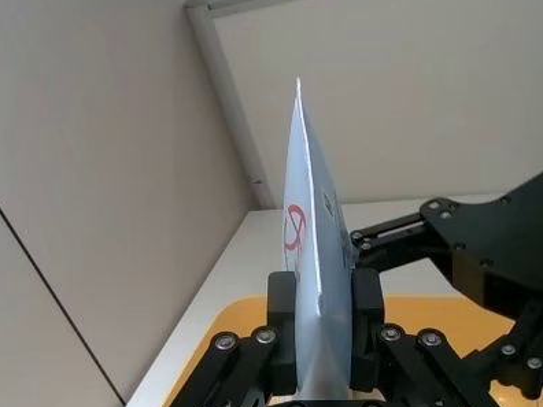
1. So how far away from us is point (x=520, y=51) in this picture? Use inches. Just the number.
26.5
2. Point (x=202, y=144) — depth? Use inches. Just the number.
32.6
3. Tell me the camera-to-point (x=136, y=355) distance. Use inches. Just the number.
26.0
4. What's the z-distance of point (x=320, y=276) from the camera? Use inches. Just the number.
5.9
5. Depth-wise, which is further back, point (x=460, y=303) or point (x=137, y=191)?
point (x=137, y=191)
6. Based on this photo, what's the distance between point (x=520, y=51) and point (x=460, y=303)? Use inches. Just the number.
15.2
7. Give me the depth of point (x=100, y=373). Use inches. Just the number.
23.6
